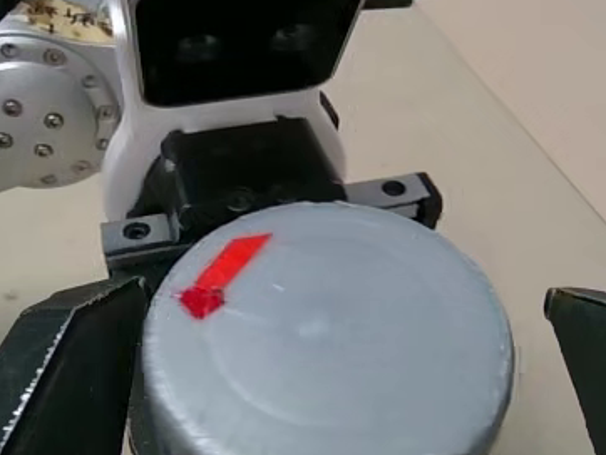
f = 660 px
Give me the range from the camera to the lid located at (322, 348).
(a) 25 mm
(b) 45 mm
(c) 82 mm
(d) 14 mm
c
Give the depth of the surface at (292, 112) relative to the camera.
(a) 159 mm
(b) 88 mm
(c) 286 mm
(d) 49 mm
a
Distance from the surface at (15, 417) to the lid located at (322, 348)?
(a) 12 mm
(b) 21 mm
(c) 36 mm
(d) 7 mm
c
Give me the range from the camera to the surface at (354, 450).
(a) 73 mm
(b) 112 mm
a
Along the viewing direction, how far away is the surface at (317, 295)?
(a) 88 mm
(b) 188 mm
a
I'd like to know the distance between the surface at (46, 76) and the surface at (354, 450).
(a) 737 mm
(b) 167 mm
(c) 79 mm
(d) 350 mm
b
How far back from the lens is the surface at (46, 76)?
(a) 94 mm
(b) 45 mm
(c) 21 mm
(d) 199 mm
d
